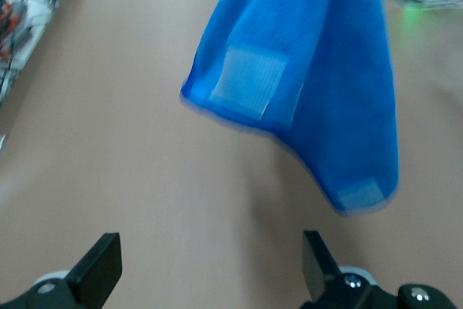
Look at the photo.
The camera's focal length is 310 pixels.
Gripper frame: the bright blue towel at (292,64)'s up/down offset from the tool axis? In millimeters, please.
Up by 96 millimeters
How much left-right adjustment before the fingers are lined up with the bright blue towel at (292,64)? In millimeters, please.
Right by 50 millimeters
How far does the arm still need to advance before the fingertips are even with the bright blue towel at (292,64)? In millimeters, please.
~47 millimeters
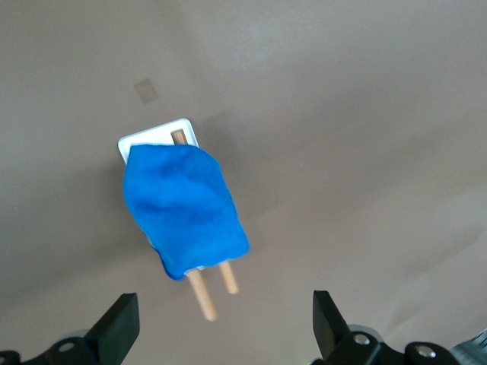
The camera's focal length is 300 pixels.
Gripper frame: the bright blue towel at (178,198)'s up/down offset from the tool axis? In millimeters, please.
Up by 36 millimeters
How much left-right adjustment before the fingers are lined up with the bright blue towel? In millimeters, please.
Left by 61 millimeters
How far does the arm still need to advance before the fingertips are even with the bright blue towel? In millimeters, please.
~149 millimeters
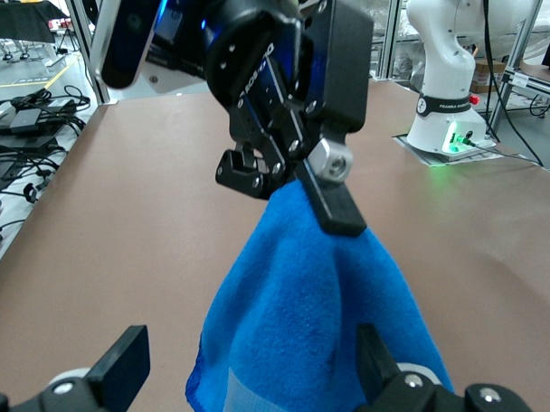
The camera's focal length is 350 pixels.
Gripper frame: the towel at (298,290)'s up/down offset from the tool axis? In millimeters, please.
Up by 25 millimeters
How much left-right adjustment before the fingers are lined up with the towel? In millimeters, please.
Right by 20 millimeters
